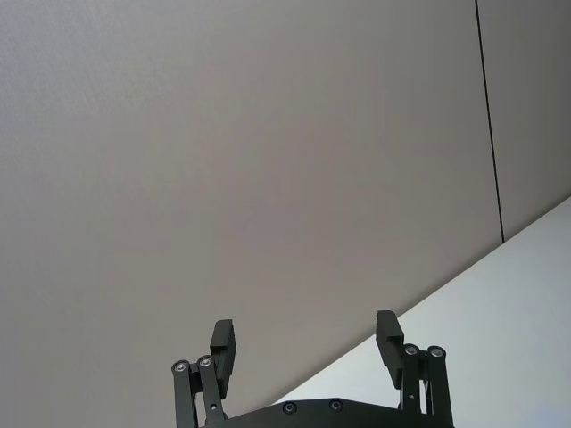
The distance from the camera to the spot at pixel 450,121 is 46.9 centimetres.
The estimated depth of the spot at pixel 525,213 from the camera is 59.4 centimetres.
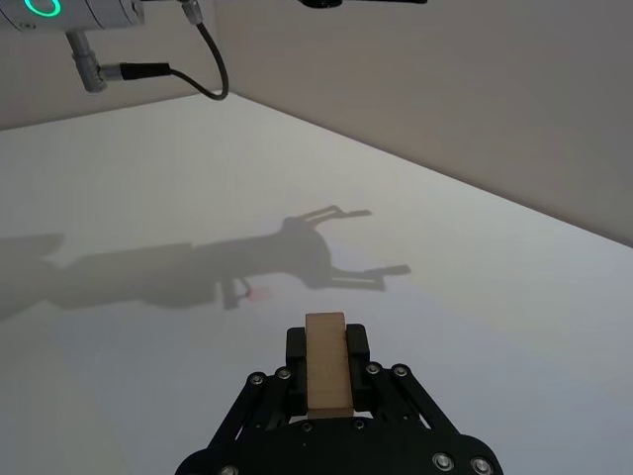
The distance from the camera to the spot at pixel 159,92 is 64.8 centimetres.
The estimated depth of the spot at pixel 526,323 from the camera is 26.9 centimetres.
